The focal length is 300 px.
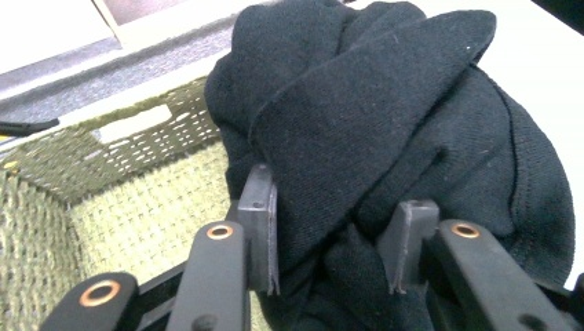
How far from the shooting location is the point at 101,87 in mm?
1291

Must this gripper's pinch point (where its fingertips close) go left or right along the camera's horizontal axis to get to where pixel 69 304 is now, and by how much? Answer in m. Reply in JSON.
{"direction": "left", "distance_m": 0.048}

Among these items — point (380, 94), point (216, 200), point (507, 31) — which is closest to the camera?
point (380, 94)

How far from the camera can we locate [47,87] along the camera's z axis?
1.230 meters

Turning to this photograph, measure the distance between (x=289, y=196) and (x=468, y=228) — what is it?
4.5cm

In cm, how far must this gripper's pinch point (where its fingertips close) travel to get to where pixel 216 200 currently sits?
28.7

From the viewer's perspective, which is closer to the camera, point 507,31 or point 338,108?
point 338,108

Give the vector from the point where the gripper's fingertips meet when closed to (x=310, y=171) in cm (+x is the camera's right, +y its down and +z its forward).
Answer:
(-0.5, -0.6, -3.3)

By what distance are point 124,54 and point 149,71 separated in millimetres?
143

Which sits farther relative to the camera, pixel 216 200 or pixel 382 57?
pixel 216 200

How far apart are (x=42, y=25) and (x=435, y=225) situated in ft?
5.360

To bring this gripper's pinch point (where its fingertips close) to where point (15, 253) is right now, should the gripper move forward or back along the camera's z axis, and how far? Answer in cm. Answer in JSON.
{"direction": "forward", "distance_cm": 14.3}

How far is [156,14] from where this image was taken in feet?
4.957

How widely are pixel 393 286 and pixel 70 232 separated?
0.399 meters

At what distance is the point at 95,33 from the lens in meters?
1.318

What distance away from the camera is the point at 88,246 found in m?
0.348

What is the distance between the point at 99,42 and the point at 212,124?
4.329ft

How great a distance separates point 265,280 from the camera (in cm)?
8.0

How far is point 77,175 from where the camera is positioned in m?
0.345

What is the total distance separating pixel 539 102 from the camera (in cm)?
46.7

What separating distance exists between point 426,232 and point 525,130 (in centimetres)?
4.0

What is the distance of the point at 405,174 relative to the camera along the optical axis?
0.255 ft

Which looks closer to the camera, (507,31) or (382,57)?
(382,57)

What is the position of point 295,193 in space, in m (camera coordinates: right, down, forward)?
(0.001, 0.008, 0.082)

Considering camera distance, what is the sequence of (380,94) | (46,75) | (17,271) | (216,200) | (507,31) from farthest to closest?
(46,75) > (507,31) > (216,200) > (17,271) > (380,94)

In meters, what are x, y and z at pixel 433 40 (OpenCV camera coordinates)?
(0.036, -0.032, 0.075)

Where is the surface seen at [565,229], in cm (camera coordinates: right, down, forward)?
(7.8, 1.8, 8.5)
